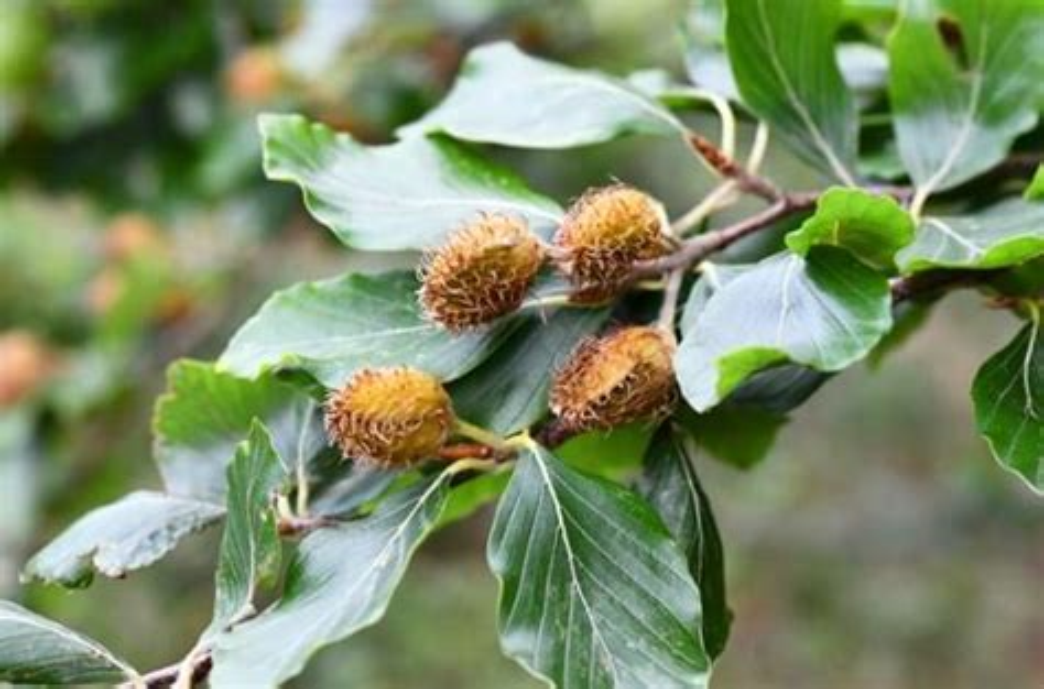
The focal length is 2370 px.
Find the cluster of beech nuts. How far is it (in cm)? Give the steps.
Pixel: (498, 291)
Edges: (331, 436), (670, 243)
Apparent size = √((670 - 331)² + (436 - 243)²) = 390 px
Actual size ≈ 6.9 cm
Depth = focal length × actual size / apparent size = 2370 × 6.9 / 390 = 41.9 cm
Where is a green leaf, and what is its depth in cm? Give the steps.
Pixel: (393, 186)
Edges: (265, 159), (560, 216)
Apparent size = √((560 - 265)² + (216 - 159)²) = 300 px
Actual size ≈ 5.8 cm
Depth = focal length × actual size / apparent size = 2370 × 5.8 / 300 = 45.8 cm
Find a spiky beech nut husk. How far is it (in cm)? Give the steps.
Pixel: (615, 379)
Edges: (551, 410), (672, 353)
Apparent size = √((672 - 551)² + (410 - 353)²) = 134 px
Actual size ≈ 2.3 cm
Depth = focal length × actual size / apparent size = 2370 × 2.3 / 134 = 40.7 cm
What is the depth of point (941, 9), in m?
0.490
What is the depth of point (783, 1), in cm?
46.2
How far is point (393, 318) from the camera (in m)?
0.437
